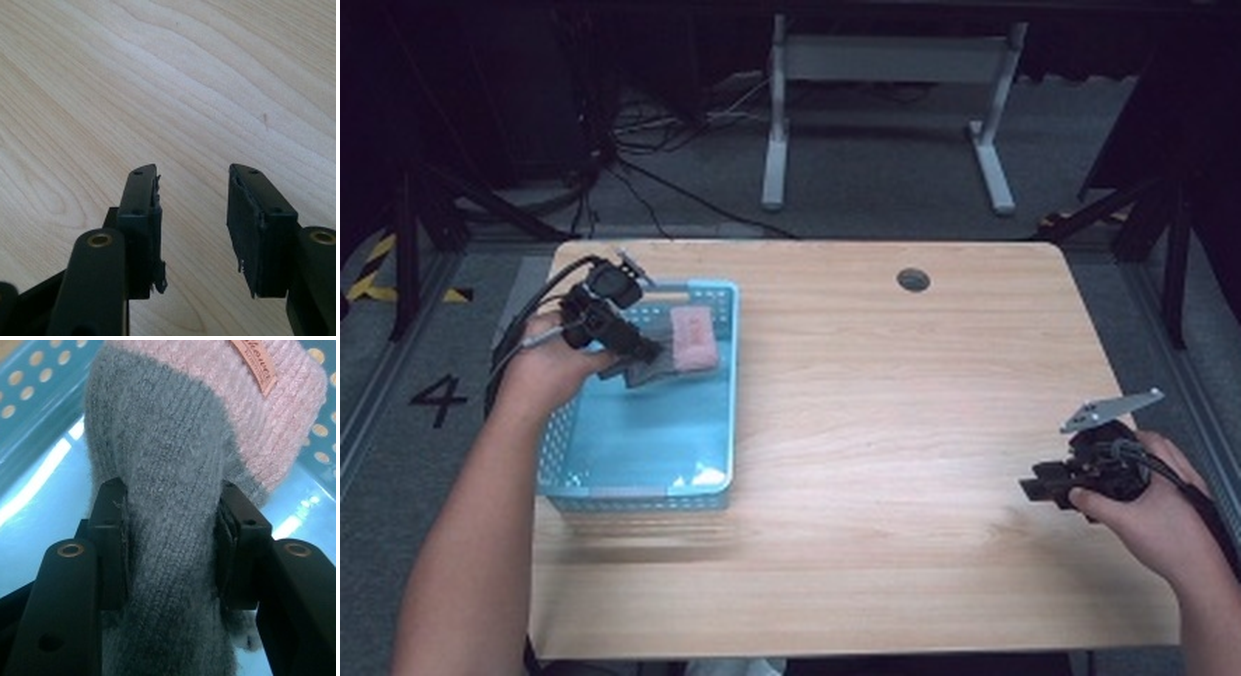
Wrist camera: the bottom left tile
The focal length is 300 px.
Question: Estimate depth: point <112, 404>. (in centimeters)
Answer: It's roughly 9.9 cm from the lens.

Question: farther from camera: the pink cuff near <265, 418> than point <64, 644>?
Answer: Yes

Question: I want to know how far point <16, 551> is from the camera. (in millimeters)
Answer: 181 mm.

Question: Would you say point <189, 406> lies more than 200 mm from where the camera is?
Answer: No

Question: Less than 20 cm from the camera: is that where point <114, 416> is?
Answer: Yes

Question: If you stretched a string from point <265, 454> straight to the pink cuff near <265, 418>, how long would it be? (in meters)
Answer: It comes to 0.013 m.

